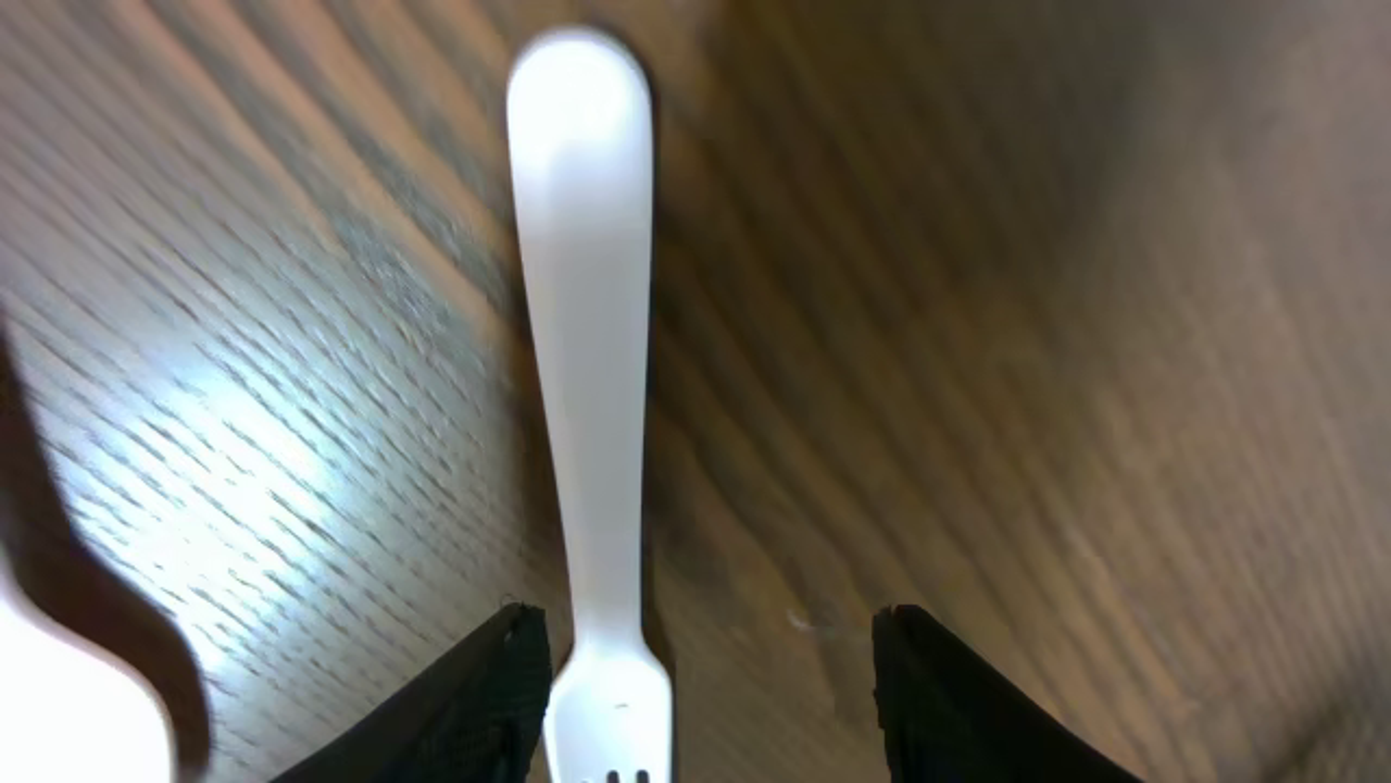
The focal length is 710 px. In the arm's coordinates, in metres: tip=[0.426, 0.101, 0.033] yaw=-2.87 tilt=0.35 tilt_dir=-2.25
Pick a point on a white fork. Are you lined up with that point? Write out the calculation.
White fork: pixel (577, 90)
Where the gripper would land: (632, 516)
Offset right in the picture ~ -0.008 m
Offset up in the picture ~ 0.075 m
Picture right, in the arm's axes = (cos(yaw), sin(yaw)) = (cos(-2.87), sin(-2.87)) = (-0.963, -0.268)
Picture up, in the arm's axes = (-sin(yaw), cos(yaw)) = (0.268, -0.963)
Move = offset right * picture right + offset up * picture up = -0.008 * (-0.963, -0.268) + 0.075 * (0.268, -0.963) = (0.028, -0.070) m
Target = tip + move = (0.426, 0.101) + (0.028, -0.070) = (0.454, 0.031) m
Length of the move = sqrt(0.028**2 + (-0.070)**2) = 0.075 m
Lined up (within 0.02 m)? 0.075 >= 0.02, so no
